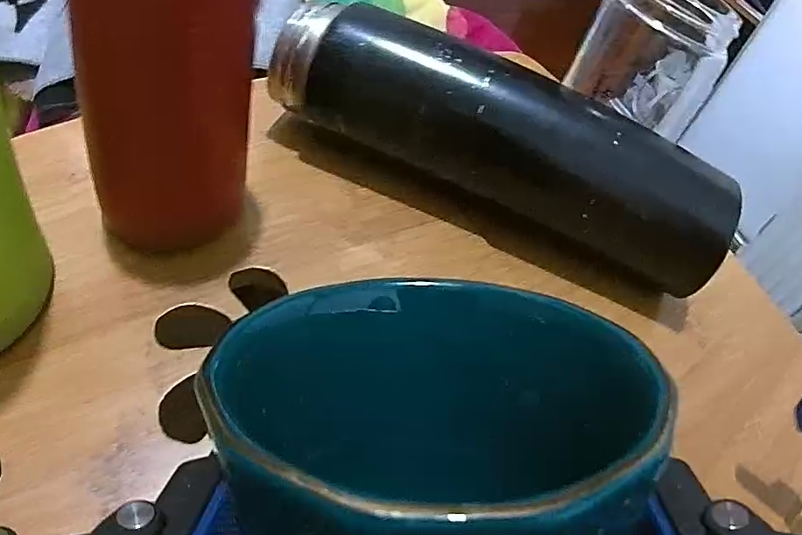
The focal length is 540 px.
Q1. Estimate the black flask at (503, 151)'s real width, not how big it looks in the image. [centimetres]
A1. 5.8 cm

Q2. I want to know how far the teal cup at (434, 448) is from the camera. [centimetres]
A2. 12.3 cm

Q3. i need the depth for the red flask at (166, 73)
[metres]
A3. 0.128 m

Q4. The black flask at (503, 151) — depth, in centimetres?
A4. 20.5 cm

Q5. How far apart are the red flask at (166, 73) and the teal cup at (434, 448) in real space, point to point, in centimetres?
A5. 12.2 cm

